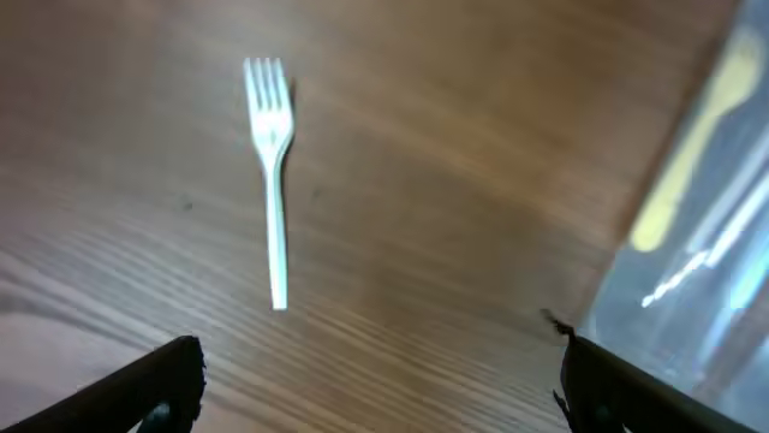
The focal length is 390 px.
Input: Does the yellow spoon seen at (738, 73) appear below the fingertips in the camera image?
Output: No.
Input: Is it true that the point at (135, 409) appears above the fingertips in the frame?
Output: No.
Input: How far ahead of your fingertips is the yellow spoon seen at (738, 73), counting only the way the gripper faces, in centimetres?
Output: 21.9 cm.
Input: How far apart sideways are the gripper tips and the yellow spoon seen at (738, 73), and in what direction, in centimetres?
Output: Right: 24.8 cm.
